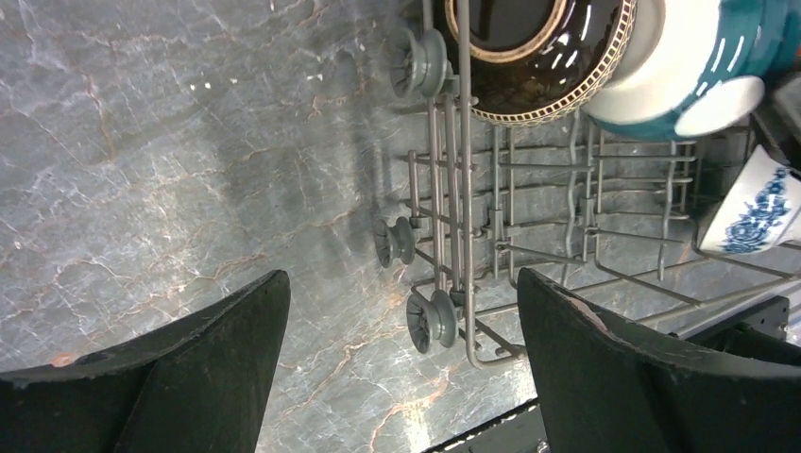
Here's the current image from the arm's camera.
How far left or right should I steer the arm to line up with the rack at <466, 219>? right: 3.0 centimeters
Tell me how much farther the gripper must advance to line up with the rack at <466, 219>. 4.3 centimeters
